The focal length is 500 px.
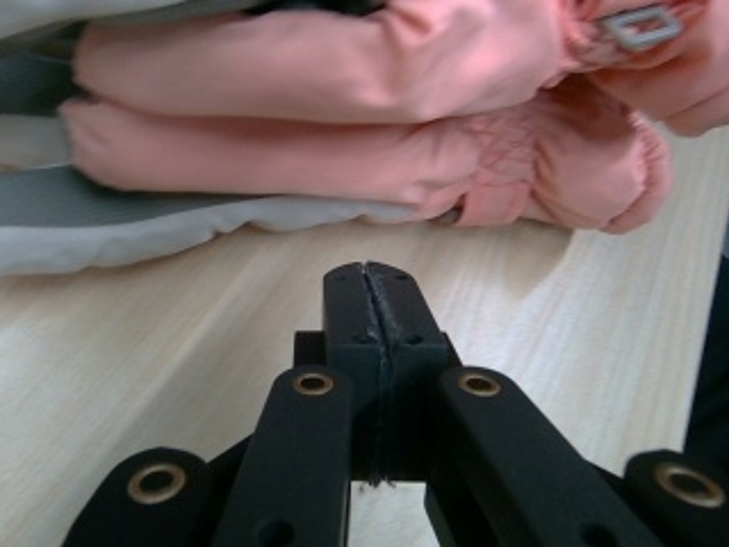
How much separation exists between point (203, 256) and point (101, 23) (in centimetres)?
6.9

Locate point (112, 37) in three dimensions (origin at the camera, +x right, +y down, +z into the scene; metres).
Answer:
(-0.049, -0.046, 0.092)

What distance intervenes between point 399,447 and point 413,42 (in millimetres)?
70

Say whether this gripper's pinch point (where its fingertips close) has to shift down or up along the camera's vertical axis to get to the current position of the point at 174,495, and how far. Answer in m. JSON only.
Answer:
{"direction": "down", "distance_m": 0.017}

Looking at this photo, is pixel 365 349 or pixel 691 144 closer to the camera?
pixel 365 349

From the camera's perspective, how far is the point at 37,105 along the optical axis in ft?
0.381

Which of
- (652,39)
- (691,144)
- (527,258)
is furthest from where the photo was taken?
(691,144)

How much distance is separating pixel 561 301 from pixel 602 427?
0.042 meters

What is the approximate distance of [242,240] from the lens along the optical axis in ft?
0.492

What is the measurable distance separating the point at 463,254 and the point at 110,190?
11.1 centimetres

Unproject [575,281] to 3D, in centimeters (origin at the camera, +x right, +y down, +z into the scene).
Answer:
(7.4, 0.3, 18.1)

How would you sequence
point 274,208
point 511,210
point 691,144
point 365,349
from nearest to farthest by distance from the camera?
point 365,349
point 274,208
point 511,210
point 691,144

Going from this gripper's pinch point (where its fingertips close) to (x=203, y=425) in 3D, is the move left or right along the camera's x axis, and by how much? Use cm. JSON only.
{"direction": "left", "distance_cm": 4.2}

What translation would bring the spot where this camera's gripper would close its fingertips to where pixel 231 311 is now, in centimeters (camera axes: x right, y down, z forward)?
(-3.8, 0.3, 2.6)

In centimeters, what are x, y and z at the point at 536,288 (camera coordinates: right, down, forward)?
(5.8, 0.5, 17.5)

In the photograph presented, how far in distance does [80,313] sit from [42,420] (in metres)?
0.029

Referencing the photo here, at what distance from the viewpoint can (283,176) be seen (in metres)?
0.119

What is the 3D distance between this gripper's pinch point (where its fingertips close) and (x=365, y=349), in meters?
0.036

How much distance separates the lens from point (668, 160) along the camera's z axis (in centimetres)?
14.8

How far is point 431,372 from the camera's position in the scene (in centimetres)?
7.9

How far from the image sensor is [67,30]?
0.307 ft

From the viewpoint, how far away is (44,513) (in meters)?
0.109

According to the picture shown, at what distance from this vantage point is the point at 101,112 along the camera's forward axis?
3.99 inches

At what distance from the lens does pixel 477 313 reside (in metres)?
0.164

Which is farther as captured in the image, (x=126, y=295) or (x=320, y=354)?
(x=126, y=295)

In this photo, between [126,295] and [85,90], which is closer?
[85,90]

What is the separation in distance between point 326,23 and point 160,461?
77 millimetres
